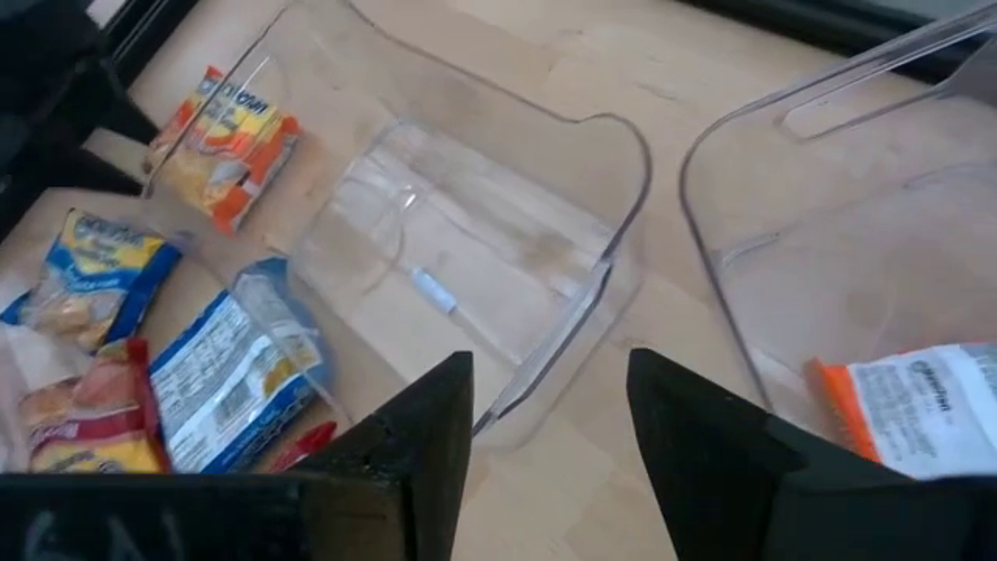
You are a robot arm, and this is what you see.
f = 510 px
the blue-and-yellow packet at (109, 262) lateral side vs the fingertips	Left.
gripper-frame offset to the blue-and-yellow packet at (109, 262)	Left 32.6 cm, down 7.0 cm, forward 28.4 cm.
